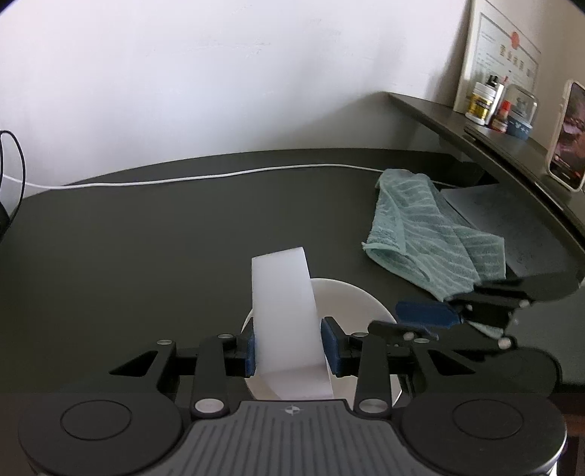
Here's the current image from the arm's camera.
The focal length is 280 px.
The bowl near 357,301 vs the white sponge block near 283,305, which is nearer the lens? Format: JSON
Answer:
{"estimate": "white sponge block"}
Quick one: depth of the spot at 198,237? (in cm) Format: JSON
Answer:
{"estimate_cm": 31.2}
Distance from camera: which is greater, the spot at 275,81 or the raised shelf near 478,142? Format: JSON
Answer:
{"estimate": "spot at 275,81"}
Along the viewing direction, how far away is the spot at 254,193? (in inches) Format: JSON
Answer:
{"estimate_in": 15.2}
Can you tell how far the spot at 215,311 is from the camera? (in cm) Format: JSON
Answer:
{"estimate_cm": 24.5}
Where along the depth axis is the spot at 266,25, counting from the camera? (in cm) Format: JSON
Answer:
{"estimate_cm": 33.7}
